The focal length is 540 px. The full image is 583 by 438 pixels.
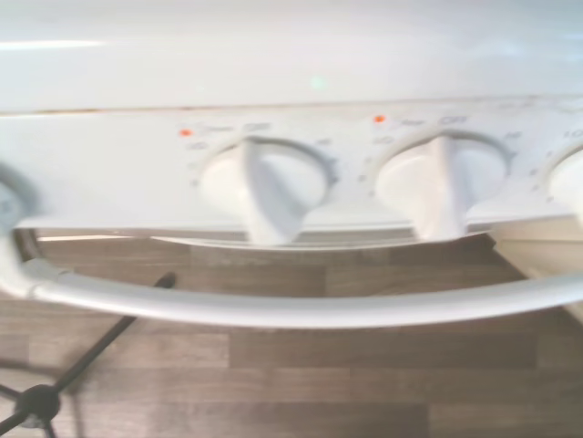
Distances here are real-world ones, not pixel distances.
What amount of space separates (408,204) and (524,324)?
96.7 cm

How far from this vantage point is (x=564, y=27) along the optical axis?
6.45 inches

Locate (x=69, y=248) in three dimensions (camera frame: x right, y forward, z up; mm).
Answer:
(-460, 1102, -53)

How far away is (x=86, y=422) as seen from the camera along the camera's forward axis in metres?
1.089

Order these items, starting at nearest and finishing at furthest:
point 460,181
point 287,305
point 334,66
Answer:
point 334,66 < point 460,181 < point 287,305

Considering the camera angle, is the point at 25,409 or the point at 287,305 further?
the point at 25,409

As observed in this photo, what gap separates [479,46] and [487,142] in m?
0.048

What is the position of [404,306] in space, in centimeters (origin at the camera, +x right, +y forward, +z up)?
(5.9, 30.3, -4.7)

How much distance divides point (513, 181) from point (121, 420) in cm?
104.8

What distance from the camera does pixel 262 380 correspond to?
1.081m

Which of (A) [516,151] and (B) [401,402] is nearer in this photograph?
(A) [516,151]

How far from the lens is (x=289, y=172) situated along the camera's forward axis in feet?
0.678

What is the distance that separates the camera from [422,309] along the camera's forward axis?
302mm

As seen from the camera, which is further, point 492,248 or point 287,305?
point 492,248

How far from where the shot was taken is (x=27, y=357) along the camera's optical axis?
43.04 inches

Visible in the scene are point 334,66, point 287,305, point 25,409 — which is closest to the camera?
point 334,66

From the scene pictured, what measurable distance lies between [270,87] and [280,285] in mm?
932

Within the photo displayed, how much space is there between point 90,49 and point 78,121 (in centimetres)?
3.5

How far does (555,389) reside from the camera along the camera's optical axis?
107.5 cm

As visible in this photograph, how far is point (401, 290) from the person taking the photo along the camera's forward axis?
3.569ft

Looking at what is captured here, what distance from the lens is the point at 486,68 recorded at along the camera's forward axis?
173 mm

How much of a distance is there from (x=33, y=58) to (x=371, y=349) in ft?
3.232

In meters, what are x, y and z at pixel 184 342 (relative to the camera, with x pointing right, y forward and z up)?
(-0.227, 1.086, -0.238)
